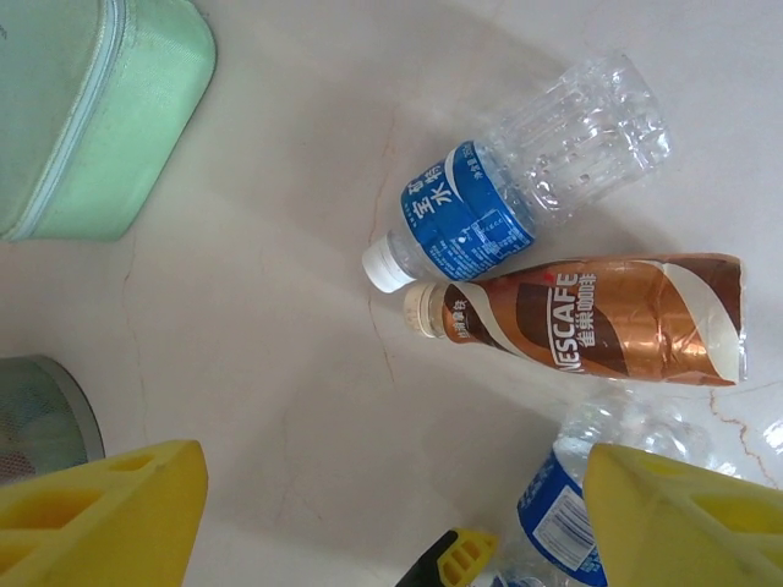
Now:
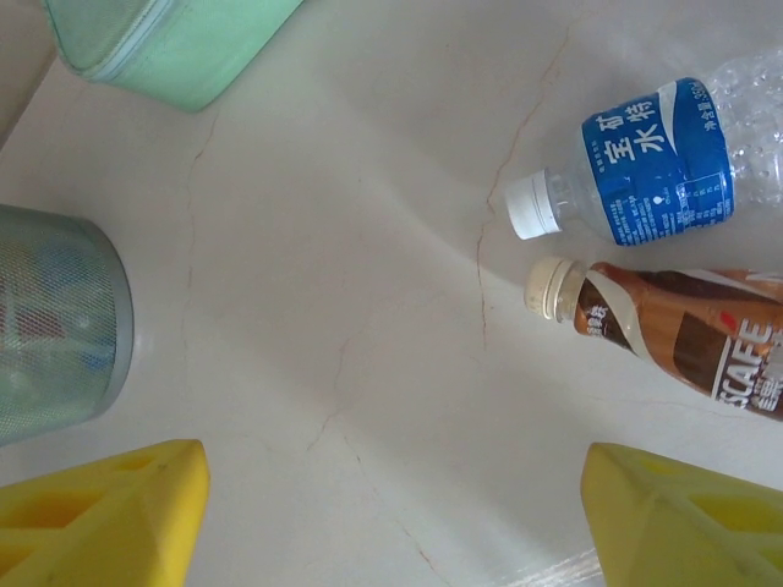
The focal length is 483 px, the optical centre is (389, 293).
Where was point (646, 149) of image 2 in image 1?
[440, 202]
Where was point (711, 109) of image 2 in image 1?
[477, 163]
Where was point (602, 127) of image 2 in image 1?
[410, 192]
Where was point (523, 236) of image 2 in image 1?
[387, 291]
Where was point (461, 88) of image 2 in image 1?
[322, 174]
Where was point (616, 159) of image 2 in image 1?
[422, 215]
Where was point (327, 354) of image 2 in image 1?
[270, 426]
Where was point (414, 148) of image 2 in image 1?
[297, 231]
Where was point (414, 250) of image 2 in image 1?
[318, 317]
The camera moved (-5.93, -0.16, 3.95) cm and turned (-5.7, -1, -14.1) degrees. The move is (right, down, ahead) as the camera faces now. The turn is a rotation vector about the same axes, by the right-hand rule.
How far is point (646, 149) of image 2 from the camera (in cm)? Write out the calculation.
In image 1: (440, 202)
Lens distortion: small
Without the rotation = (440, 202) rotated by (5.7, 1, 14.1) degrees = (477, 168)
Shift in x = 477 - 646 = -169 px
Pixels from centre = 477 - 389 = 88 px
Depth = (focal length * move right - pixels from centre * move ahead) / shift = (483 * (-5.93) - 88 * 3.95) / (-169) = (-2864.19 - 347.6) / (-169) = -3211.79 / (-169) = 19.0 cm
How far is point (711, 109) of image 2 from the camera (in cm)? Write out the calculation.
In image 1: (477, 163)
Lens distortion: small
Without the rotation = (477, 163) rotated by (5.7, 1, 14.1) degrees = (525, 137)
Shift in x = 525 - 711 = -186 px
Pixels from centre = 525 - 389 = 136 px
Depth = (focal length * move right - pixels from centre * move ahead) / shift = (483 * (-5.93) - 136 * 3.95) / (-186) = (-2864.19 - 537.2) / (-186) = -3401.39 / (-186) = 18.3 cm
